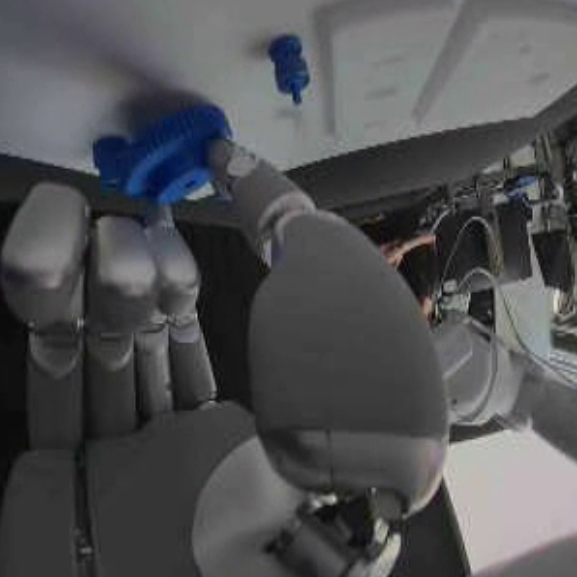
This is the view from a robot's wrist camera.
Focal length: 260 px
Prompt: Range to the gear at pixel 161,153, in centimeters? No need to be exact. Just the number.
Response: 10

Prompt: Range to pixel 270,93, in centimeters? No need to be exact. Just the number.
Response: 12

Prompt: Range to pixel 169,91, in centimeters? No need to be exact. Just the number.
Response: 9

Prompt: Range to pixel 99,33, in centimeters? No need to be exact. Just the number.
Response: 5

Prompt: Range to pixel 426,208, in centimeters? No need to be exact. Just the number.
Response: 136

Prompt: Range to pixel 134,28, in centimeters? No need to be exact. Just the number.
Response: 6

